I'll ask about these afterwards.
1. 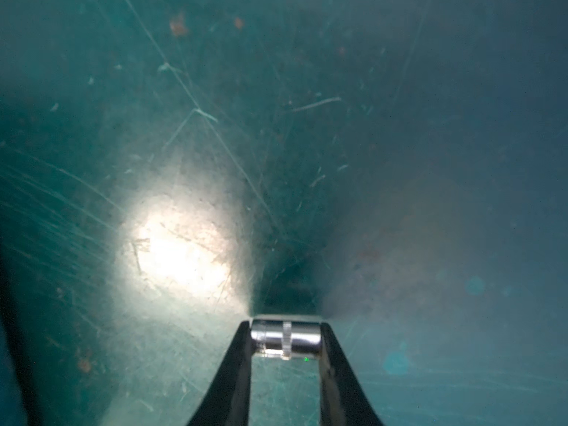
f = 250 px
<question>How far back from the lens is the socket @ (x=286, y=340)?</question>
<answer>9 cm</answer>
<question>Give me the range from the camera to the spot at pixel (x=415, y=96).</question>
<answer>8 cm</answer>
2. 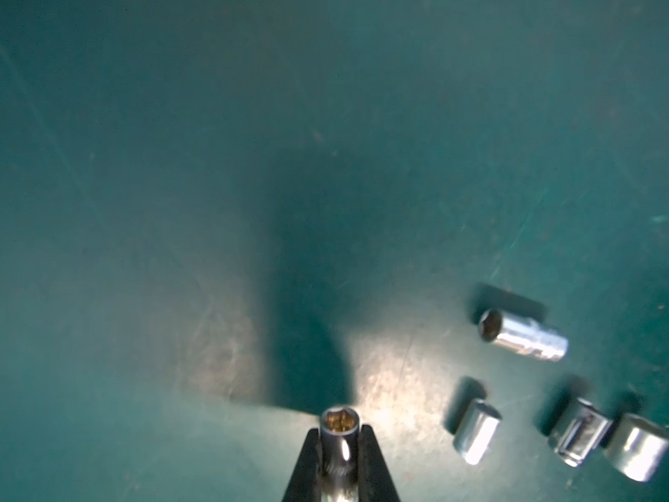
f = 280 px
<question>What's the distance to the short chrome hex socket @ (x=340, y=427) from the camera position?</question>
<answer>9 cm</answer>
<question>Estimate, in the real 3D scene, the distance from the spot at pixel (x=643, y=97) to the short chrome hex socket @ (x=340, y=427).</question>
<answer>13 cm</answer>
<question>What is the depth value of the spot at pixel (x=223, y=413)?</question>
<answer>10 cm</answer>
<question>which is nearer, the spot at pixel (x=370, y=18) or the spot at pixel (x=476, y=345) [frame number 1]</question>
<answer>the spot at pixel (x=370, y=18)</answer>
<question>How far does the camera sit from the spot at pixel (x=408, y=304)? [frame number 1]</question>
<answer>10 cm</answer>
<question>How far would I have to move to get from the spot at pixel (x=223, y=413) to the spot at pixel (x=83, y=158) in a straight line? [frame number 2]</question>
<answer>9 cm</answer>
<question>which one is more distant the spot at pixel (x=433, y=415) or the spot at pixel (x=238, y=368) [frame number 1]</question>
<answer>the spot at pixel (x=433, y=415)</answer>
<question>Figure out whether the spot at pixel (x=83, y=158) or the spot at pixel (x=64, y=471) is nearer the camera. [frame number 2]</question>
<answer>the spot at pixel (x=83, y=158)</answer>
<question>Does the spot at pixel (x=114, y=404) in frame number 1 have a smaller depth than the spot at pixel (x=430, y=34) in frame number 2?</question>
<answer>no</answer>
